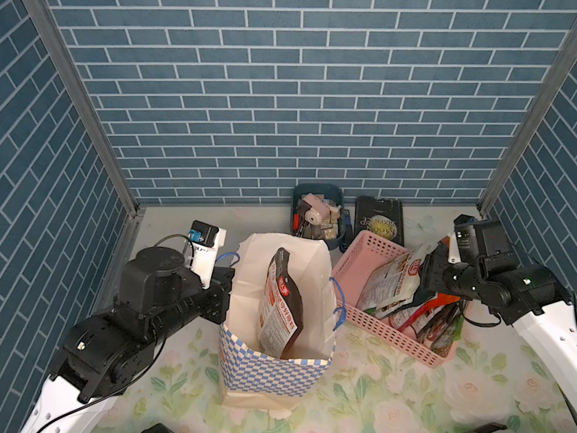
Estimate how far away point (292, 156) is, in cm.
112.6
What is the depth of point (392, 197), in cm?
124.3
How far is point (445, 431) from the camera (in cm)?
80.5
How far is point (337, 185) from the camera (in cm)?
122.2
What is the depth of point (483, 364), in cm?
90.2
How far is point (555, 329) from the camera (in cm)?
45.8
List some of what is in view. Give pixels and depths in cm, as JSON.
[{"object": "black moon book", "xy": [365, 208], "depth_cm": 122.2}, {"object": "pink tape roll", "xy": [318, 212], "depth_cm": 111.7}]
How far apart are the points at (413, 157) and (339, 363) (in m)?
0.647
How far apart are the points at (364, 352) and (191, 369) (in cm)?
42.4
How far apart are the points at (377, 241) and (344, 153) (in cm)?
28.7
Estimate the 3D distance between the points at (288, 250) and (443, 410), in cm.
50.2
